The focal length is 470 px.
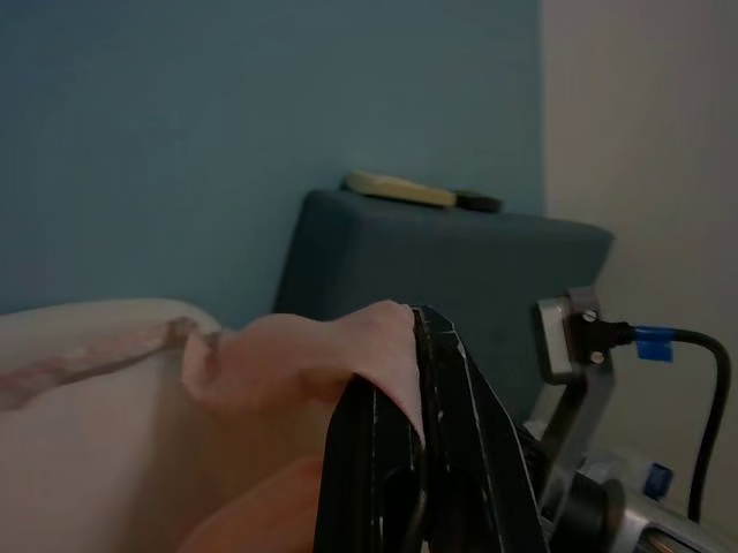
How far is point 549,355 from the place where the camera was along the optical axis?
19.2cm

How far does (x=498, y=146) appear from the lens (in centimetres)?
75.3

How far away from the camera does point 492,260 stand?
2.364 ft

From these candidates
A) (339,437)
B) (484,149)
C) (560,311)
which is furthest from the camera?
(484,149)

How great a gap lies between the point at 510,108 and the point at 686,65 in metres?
0.357

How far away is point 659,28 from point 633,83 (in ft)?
0.304

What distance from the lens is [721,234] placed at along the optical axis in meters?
0.797

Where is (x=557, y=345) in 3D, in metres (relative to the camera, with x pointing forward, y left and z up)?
(0.193, -0.076, -0.029)

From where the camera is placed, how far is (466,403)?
71 mm

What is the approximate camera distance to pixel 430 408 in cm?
6.9

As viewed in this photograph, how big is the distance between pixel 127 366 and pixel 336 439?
352 millimetres

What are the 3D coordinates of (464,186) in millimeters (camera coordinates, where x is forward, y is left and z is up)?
(746, -147, 141)

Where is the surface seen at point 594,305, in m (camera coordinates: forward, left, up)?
(0.195, -0.093, -0.013)

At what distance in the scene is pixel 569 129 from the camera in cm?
79.8

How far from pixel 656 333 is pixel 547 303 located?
42 mm

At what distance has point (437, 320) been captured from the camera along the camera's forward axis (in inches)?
3.65

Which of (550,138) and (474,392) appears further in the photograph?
(550,138)

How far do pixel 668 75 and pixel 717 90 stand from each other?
82 mm

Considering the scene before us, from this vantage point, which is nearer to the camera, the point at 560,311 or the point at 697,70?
the point at 560,311

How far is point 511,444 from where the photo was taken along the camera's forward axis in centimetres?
6.7

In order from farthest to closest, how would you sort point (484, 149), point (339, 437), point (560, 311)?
point (484, 149), point (560, 311), point (339, 437)

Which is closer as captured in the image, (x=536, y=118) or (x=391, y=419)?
(x=391, y=419)
